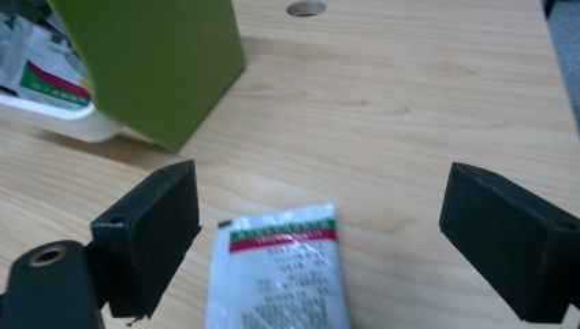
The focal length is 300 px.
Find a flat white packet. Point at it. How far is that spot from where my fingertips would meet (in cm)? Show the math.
Where the fingertips would meet: pixel (313, 181), depth: about 11.2 cm
Flat white packet: pixel (281, 273), depth: about 14.6 cm
Forward = object depth - fingertip depth = 14.6 - 11.2 = 3.4 cm
Right of the fingertips: about -1.3 cm
Down from the fingertips: about 4.7 cm
Distance = sqrt(forward^2 + right^2 + down^2) = sqrt(3.4^2 + (-1.3)^2 + 4.7^2) = 5.9 cm
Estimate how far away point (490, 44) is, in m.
0.275
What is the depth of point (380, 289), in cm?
14.5
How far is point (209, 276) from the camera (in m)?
0.155
